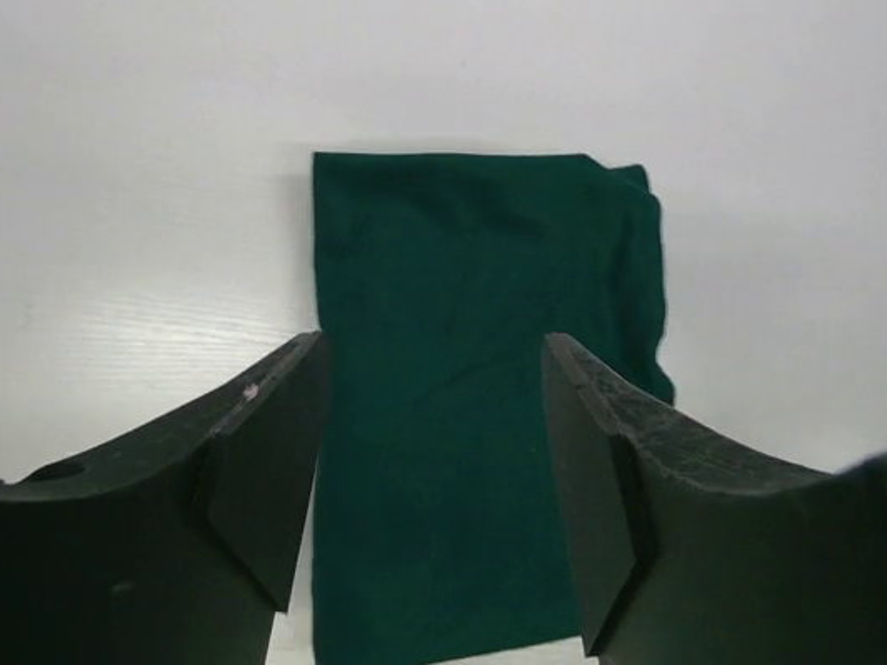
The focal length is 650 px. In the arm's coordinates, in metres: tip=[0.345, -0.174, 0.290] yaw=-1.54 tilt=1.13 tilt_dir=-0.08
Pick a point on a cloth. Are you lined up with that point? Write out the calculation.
Cloth: at (452, 257)
Where the gripper would land if lowered vertically: (363, 395)
Gap right in the picture ≈ 0.051 m
Gap up in the picture ≈ 0.080 m
Picture right, in the arm's axes = (cos(yaw), sin(yaw)) = (cos(-1.54), sin(-1.54)) = (0.031, -1.000)
Picture up, in the arm's axes = (-sin(yaw), cos(yaw)) = (1.000, 0.031)
Move = gap right · picture right + gap up · picture up = 0.051 · (0.031, -1.000) + 0.080 · (1.000, 0.031) = (0.082, -0.049) m
Target = tip + move = (0.345, -0.174) + (0.082, -0.049) = (0.427, -0.223) m
Length of the move = √(0.082² + (-0.049)²) = 0.096 m
Lined up (within 0.02 m)? 0.096 ≥ 0.02, so no
